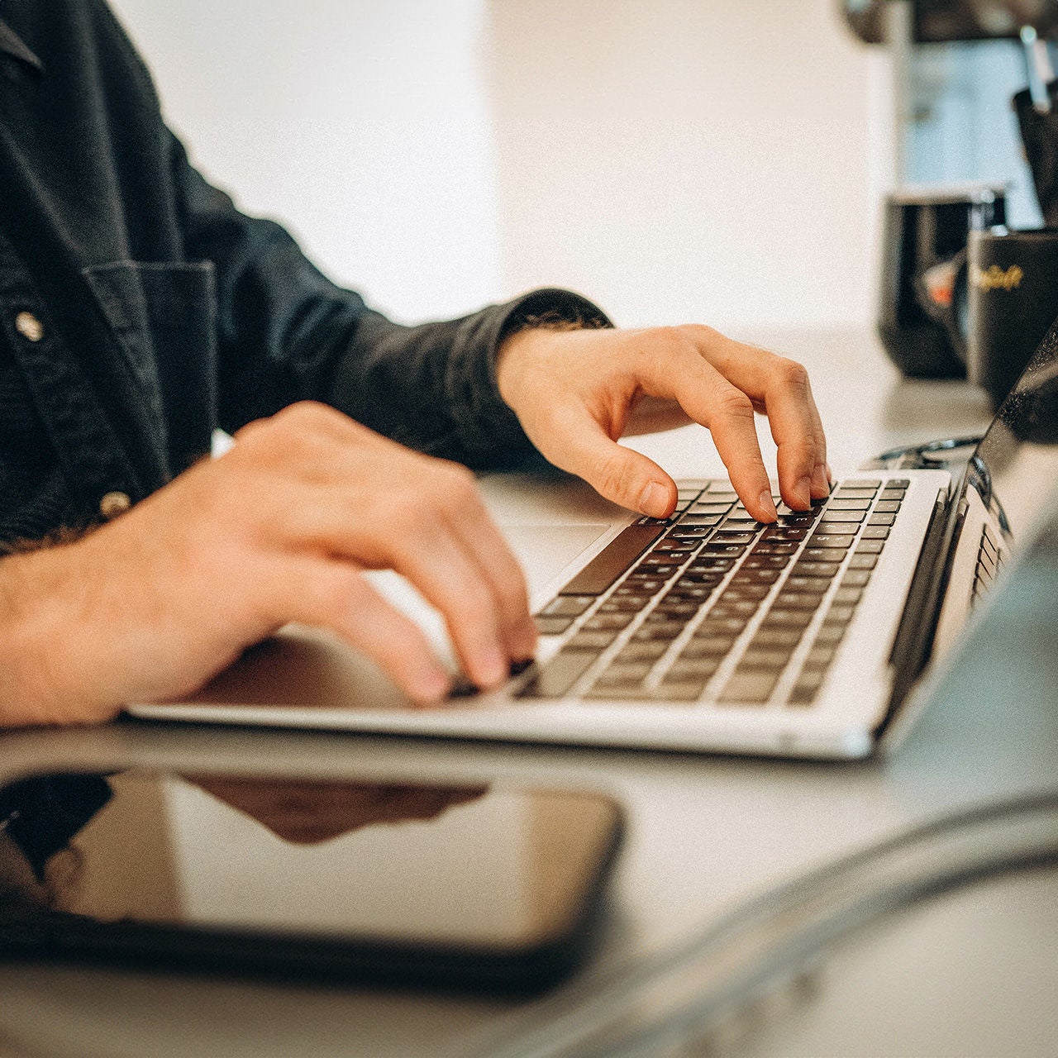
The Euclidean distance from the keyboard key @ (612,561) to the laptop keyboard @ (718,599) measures 3.1 in.
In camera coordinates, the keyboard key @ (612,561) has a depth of 30.5 in.
